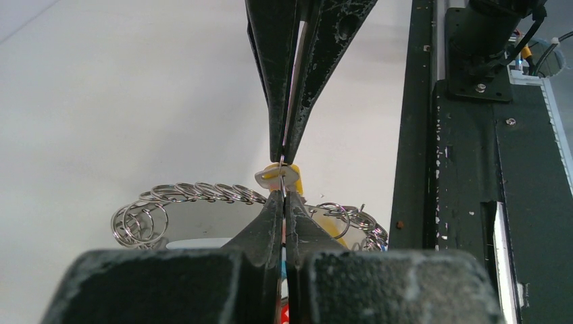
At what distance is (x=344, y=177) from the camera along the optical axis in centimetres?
31.0

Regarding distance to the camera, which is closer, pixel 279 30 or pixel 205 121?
pixel 279 30

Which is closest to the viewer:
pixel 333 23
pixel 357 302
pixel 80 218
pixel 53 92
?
pixel 357 302

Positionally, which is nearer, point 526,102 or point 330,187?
point 330,187

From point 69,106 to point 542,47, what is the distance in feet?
2.167

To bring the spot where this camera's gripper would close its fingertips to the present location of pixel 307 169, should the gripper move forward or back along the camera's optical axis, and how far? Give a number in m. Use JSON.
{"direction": "forward", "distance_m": 0.169}

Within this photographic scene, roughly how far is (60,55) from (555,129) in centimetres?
71.1

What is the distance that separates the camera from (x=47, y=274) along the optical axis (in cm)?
27.5

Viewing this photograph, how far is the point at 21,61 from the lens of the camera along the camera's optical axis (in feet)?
1.564

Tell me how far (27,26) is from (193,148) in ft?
1.577

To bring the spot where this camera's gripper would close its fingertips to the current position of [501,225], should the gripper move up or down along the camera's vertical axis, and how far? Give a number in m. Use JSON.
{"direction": "down", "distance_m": 0.039}

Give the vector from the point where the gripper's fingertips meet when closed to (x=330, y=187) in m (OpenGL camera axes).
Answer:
(0.045, -0.007, -0.154)

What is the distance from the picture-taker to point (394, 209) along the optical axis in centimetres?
29.5

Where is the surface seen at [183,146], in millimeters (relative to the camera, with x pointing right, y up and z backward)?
(-127, 22, -352)

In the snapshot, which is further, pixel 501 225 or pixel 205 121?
pixel 205 121

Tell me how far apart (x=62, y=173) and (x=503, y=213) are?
1.563ft

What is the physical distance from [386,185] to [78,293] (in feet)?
0.972

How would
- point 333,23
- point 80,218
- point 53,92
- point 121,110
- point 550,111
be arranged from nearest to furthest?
point 333,23 < point 80,218 < point 550,111 < point 121,110 < point 53,92

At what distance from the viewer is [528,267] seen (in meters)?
0.239

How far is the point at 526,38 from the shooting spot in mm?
349

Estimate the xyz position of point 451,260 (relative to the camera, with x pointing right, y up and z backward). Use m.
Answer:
(0.019, -0.011, -0.033)

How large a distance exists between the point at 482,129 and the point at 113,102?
47.2 centimetres

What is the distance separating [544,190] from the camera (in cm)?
27.7

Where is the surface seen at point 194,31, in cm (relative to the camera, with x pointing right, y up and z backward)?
(-16.1, 22.6, -49.3)

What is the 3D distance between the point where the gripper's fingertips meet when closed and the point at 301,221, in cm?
4.9

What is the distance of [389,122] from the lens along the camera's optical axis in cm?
34.7

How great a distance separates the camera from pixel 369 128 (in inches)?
13.55
